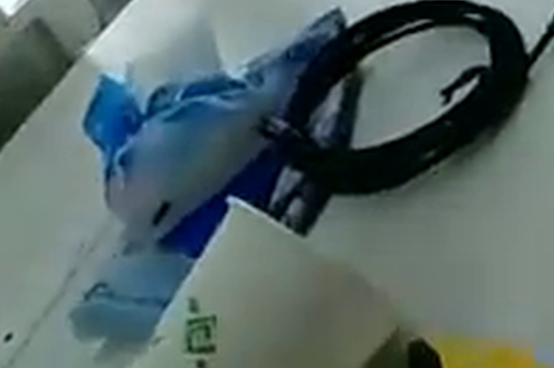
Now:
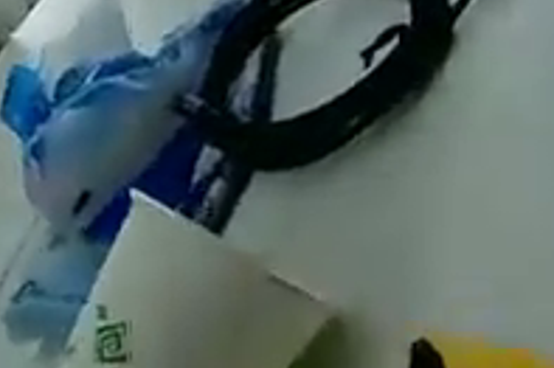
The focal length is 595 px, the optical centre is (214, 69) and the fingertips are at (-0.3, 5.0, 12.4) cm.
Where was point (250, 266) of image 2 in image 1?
[339, 271]
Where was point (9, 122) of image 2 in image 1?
[90, 132]
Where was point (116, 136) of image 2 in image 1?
[202, 152]
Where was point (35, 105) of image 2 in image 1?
[125, 116]
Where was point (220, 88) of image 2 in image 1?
[303, 114]
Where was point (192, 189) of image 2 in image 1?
[272, 207]
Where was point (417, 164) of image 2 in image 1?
[488, 196]
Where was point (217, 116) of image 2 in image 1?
[300, 140]
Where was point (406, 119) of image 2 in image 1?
[480, 154]
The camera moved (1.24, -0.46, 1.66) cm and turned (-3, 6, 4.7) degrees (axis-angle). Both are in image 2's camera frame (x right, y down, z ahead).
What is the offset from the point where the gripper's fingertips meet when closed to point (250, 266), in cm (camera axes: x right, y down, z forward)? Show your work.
Same point in image 1: (339, 271)
Lens distortion: significant, but it mostly cancels in the depth
Without the rotation = (339, 271) rotated by (3, -6, -4.7) degrees = (288, 226)
Disparity in y = 226 - 266 = -40 px
Pixels from centre = 226 - 69 = 157 px
Depth = (focal length * move down - pixels from centre * move ahead) / disparity = (595 * (-0.46) - 157 * 1.66) / (-40) = (-273.7 - 260.62) / (-40) = -534.32 / (-40) = 13.4 cm
Right of the camera ≈ 0.8 cm
Down from the camera ≈ 4.6 cm
From the fingertips = (right, down, depth) - fingertips = (0.8, 4.6, 13.4) - (-0.3, 5.0, 12.4) = (1.1, -0.4, 1.0) cm
If I closed now, would that point be between the fingertips? maybe
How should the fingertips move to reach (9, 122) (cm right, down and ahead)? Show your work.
Same point in image 1: (90, 132)
Lens distortion: too large to triangulate
Depth ≈ 33.8 cm
Right of the camera ≈ -12.2 cm
Down from the camera ≈ 3.1 cm
From the fingertips = (right, down, depth) - fingertips = (-12.2, 3.1, 33.8) - (-0.3, 5.0, 12.4) = (-11.9, -1.9, 21.4) cm
If I closed now, would that point be between the fingertips? no
